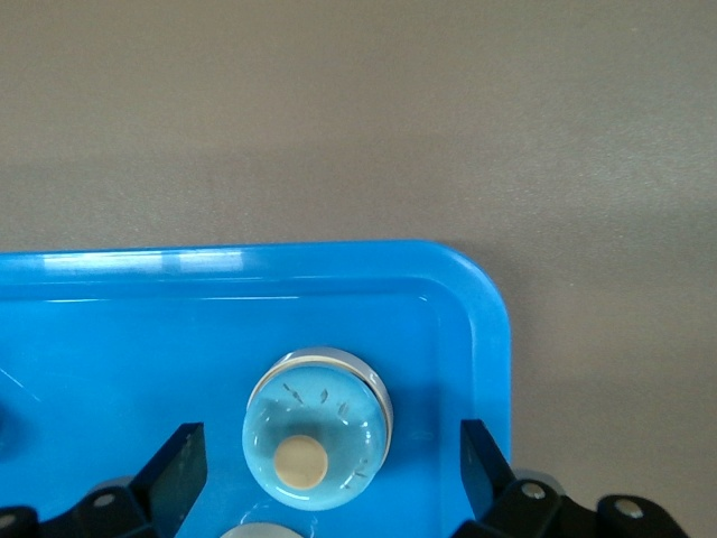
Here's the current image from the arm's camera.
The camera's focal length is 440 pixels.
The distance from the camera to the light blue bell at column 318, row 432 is 15.8 centimeters.
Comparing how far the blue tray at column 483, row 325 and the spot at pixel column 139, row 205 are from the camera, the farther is the spot at pixel column 139, row 205.
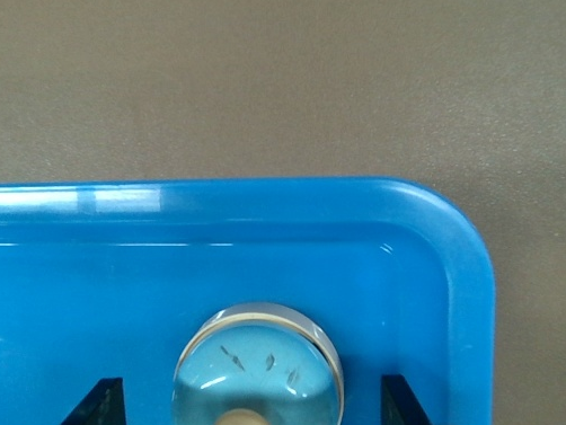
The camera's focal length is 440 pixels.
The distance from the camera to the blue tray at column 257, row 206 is 13.5 centimeters.
